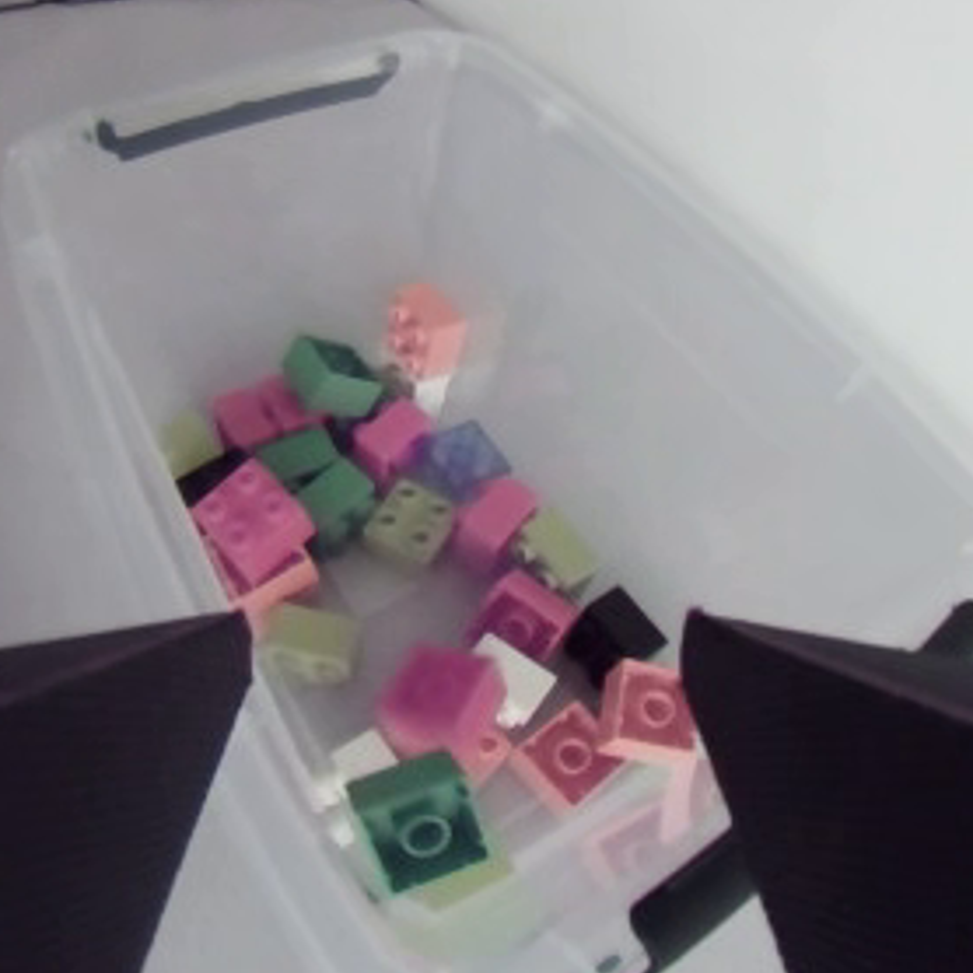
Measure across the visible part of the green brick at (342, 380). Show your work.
Physical span ~ 4.1 cm
Endpoints: (286, 369), (378, 387)
Apparent span = sqrt((378 - 286)**2 + (387 - 369)**2) = 94 px
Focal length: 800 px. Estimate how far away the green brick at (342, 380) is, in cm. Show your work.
Distance from the camera = focal length * physical span / apparent span = 800 * 4.1 / 94 = 34.9 cm
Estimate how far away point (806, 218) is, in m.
0.484
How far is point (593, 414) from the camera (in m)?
0.300
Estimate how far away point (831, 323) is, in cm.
20.7
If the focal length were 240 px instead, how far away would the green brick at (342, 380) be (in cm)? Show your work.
Distance from the camera = focal length * physical span / apparent span = 240 * 4.1 / 94 = 10.5 cm
